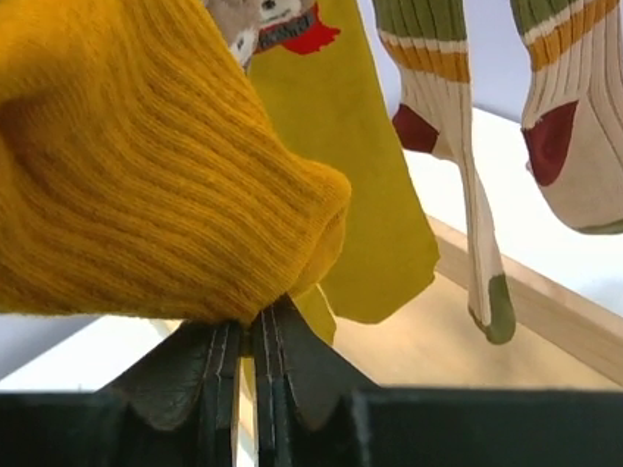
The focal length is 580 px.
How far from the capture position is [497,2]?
0.610 meters

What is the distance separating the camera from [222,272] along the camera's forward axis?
0.373 ft

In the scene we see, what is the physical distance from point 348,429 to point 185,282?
7.7cm

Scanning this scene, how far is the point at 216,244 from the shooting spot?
0.370ft

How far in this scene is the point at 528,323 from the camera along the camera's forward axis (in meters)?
0.463

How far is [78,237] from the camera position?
102 mm

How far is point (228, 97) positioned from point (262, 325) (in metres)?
0.045

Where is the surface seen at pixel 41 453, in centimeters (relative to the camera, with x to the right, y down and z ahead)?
(-1.5, 1.2, 3.1)

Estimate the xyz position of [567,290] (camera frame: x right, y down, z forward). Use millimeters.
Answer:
(178, 39, 425)

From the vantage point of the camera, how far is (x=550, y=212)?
0.553 metres

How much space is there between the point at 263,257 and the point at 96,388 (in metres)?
0.456

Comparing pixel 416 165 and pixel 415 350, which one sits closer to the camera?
pixel 415 350

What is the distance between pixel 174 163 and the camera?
10.9 cm

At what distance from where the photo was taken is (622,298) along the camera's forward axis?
46.9 cm

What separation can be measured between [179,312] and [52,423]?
0.081 metres

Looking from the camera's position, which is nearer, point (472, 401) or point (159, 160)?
point (472, 401)

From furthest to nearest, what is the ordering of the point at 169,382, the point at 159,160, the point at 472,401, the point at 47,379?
the point at 47,379 > the point at 159,160 > the point at 169,382 > the point at 472,401

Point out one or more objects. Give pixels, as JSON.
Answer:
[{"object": "mustard yellow sock", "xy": [46, 146]}]
